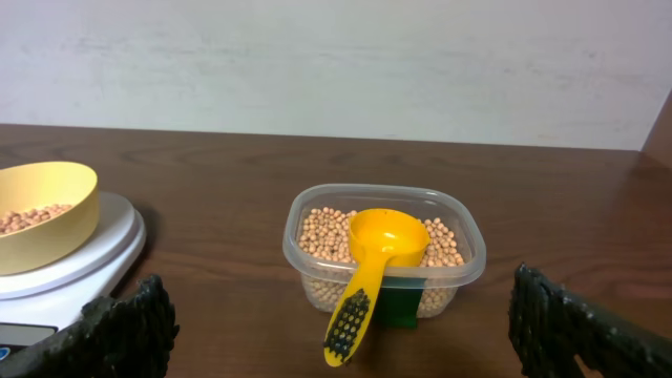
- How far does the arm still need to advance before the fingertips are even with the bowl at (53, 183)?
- 0.226 metres in the pointing direction.
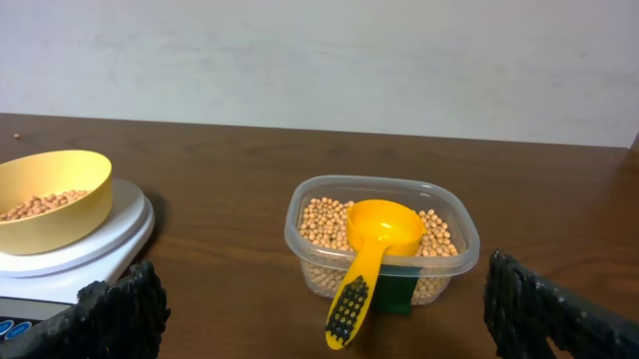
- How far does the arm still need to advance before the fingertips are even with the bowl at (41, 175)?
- 0.225 metres in the pointing direction.
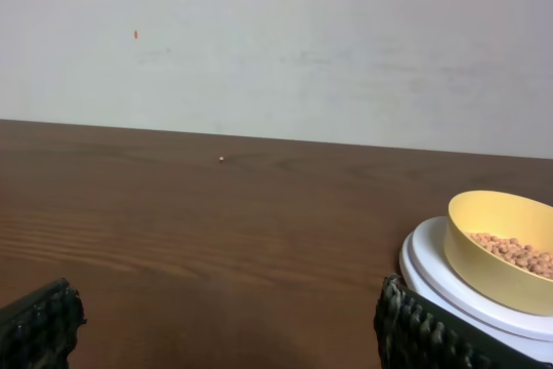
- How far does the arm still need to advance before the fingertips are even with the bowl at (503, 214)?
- 0.198 metres in the pointing direction.
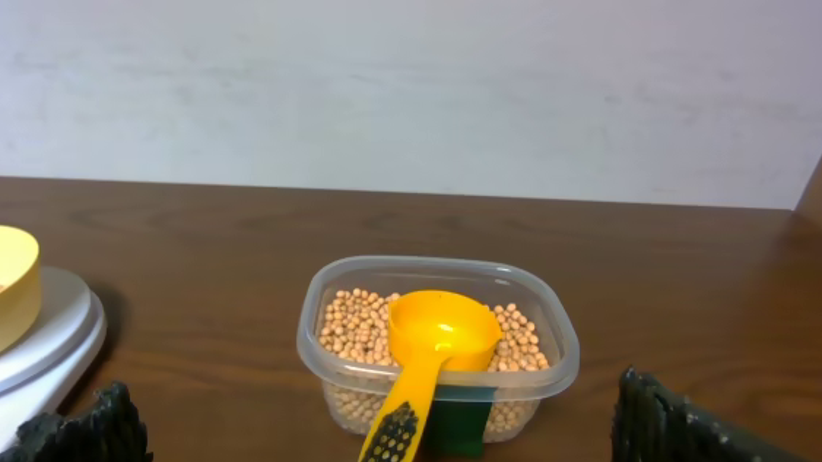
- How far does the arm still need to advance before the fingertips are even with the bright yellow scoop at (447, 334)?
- 0.170 metres in the pointing direction.
